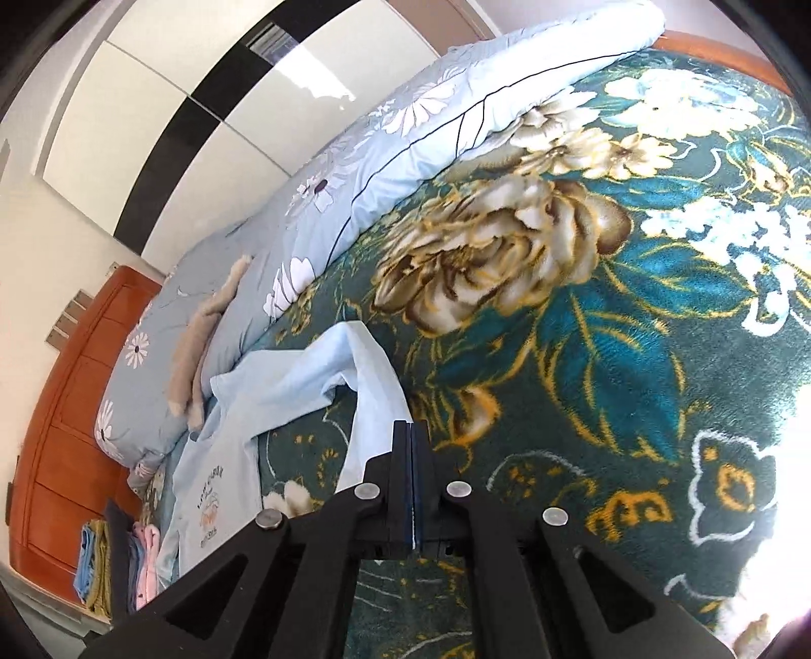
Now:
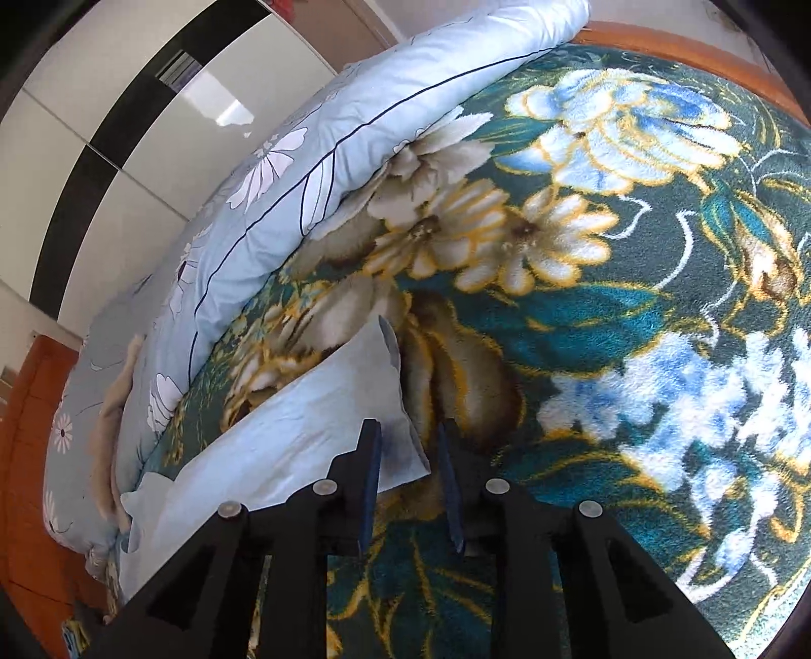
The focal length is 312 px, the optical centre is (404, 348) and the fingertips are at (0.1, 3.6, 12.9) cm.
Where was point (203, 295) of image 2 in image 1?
[362, 189]
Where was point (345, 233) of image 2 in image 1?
[494, 155]
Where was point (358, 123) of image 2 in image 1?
[501, 85]
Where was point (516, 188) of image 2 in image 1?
[616, 133]
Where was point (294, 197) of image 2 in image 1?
[453, 127]
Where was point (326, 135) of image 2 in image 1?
[476, 89]
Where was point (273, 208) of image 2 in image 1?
[435, 131]
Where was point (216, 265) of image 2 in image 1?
[378, 167]
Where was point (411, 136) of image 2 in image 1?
[537, 101]
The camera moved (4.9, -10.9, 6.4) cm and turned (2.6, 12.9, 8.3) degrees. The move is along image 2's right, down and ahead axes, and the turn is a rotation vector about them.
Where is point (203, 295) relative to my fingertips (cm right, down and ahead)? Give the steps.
Match in image 1: (362, 189)
Lens distortion: too large to triangulate
Estimated depth ~ 26.1 cm
Right of the camera ~ -20.2 cm
Down from the camera ~ -5.3 cm
From the fingertips = (right, down, depth) - fingertips = (-20.2, -5.3, 26.1) - (0.1, 3.6, 12.9) = (-20.3, -8.9, 13.2) cm
Would closing now pinch that exact spot? no
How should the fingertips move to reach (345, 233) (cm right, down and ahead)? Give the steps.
Match in image 1: (494, 155)
Lens distortion: too large to triangulate
Estimated depth ~ 23.4 cm
Right of the camera ~ -4.7 cm
Down from the camera ~ -9.2 cm
From the fingertips = (right, down, depth) - fingertips = (-4.7, -9.2, 23.4) - (0.1, 3.6, 12.9) = (-4.8, -12.8, 10.5) cm
Would closing now pinch that exact spot? no
